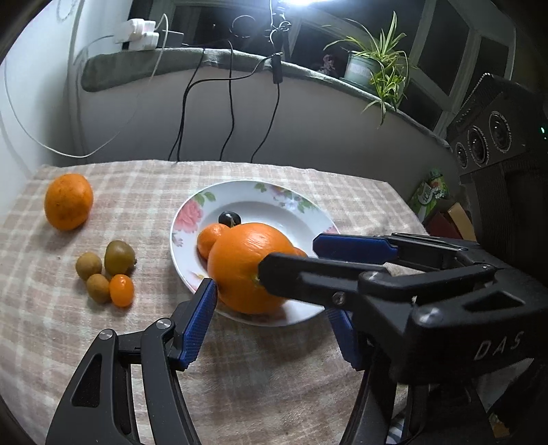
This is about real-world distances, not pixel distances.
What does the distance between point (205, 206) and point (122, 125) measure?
35.6 centimetres

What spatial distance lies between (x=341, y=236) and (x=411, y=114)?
178.1 centimetres

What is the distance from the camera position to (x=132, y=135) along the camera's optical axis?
372 millimetres

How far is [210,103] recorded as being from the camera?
0.381 meters

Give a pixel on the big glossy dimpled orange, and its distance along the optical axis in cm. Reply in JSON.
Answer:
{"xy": [240, 264], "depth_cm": 11.5}

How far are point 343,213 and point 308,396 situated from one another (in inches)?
10.52

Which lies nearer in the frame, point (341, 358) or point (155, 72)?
point (341, 358)

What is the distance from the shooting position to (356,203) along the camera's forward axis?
0.359m

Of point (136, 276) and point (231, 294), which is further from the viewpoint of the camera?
point (136, 276)

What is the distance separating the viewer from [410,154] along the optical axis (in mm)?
585

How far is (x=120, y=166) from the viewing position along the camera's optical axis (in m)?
0.269

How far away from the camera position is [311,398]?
0.126 metres

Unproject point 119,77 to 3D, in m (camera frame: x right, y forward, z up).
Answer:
(-0.313, 0.266, 0.311)

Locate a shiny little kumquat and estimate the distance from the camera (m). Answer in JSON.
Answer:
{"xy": [121, 290], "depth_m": 0.135}

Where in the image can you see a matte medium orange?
(69,201)

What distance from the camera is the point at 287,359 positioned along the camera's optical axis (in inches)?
5.84

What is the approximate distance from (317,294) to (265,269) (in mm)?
27

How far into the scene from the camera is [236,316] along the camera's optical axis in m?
0.138

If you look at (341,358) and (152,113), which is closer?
(341,358)

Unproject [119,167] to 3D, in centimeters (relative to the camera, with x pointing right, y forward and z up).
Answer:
(-24.4, 26.6, 9.6)

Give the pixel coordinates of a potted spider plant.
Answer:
(377, 68)
